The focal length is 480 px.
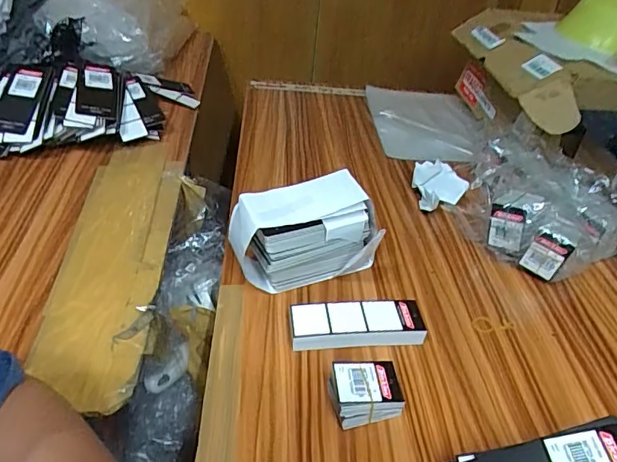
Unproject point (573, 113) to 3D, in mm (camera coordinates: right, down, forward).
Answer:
(322, -143, 587)

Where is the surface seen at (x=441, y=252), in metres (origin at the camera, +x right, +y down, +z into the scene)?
(0.153, 0.025, 0.558)

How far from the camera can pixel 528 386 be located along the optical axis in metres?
0.426

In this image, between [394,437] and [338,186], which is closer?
[394,437]

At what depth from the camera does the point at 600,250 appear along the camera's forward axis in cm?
53.9

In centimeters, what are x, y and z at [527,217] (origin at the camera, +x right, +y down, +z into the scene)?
(23.0, -1.4, 50.6)

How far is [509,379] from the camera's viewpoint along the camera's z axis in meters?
0.428

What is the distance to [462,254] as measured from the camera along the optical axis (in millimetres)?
558

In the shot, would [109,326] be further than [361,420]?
Yes

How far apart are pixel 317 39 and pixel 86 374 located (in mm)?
1167

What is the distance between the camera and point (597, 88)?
0.601m

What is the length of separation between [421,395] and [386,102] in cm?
58.0

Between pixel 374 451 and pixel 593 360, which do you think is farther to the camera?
pixel 593 360

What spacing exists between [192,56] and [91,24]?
19.4 cm

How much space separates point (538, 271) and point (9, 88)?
27.56 inches

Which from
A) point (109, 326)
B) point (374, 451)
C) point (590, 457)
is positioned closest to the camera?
point (590, 457)

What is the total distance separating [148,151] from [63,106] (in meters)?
0.117

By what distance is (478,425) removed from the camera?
39.3 cm

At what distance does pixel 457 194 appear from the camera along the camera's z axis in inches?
23.86

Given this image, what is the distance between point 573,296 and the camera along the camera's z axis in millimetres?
515

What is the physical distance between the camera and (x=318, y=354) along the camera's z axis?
1.420 feet

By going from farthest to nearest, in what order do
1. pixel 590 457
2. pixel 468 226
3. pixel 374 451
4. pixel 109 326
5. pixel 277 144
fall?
pixel 277 144
pixel 468 226
pixel 109 326
pixel 374 451
pixel 590 457

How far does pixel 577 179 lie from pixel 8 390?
1.863 ft
